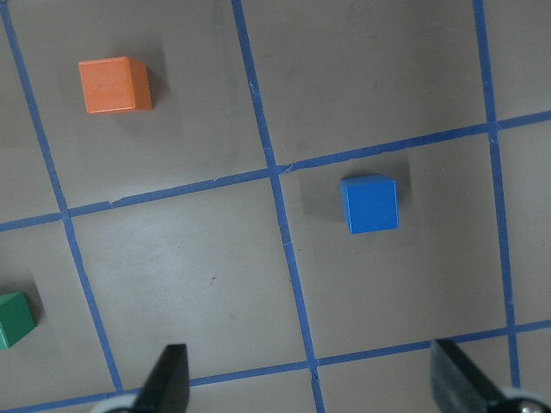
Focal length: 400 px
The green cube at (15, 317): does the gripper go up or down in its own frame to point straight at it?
You'd move down.
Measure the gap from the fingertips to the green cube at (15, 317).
17.4 inches in a straight line.
